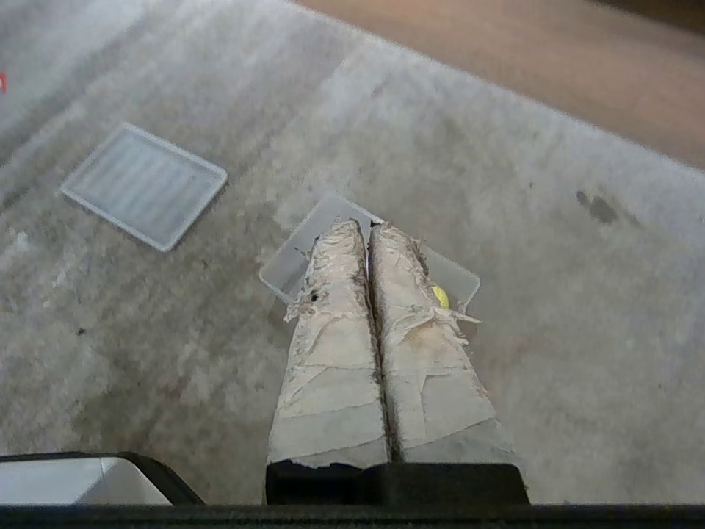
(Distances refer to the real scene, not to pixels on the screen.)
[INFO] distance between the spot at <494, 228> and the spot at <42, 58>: 1.049 meters
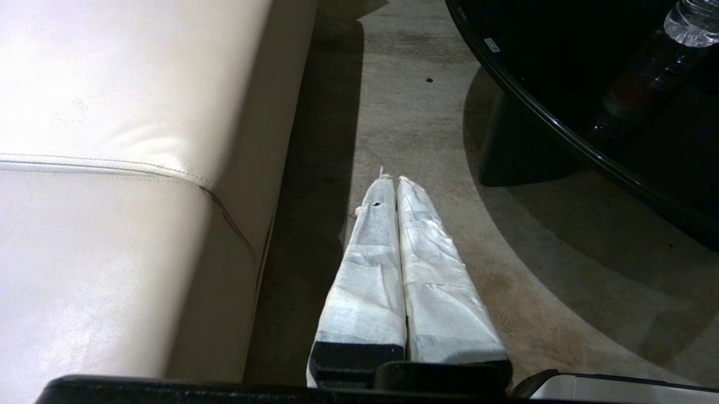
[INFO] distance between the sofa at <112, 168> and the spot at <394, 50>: 0.910 meters
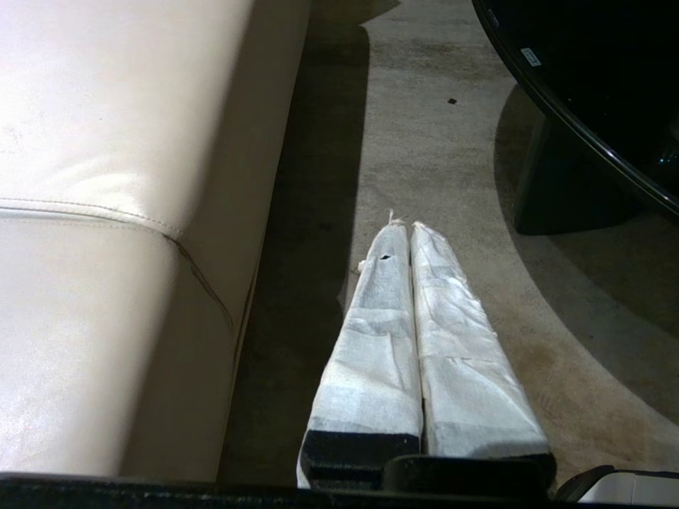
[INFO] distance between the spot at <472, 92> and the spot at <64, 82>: 0.836 meters
